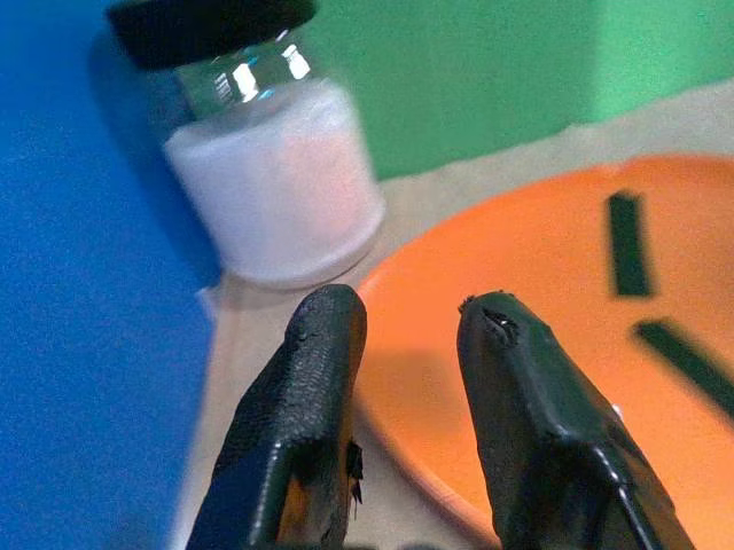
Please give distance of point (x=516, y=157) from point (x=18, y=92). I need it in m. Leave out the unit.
0.294
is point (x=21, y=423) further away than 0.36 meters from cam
No
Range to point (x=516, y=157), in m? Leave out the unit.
0.343
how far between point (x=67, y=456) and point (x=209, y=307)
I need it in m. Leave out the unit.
0.130
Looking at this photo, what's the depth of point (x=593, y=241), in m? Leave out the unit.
0.252
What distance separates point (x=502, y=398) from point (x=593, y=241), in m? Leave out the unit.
0.209
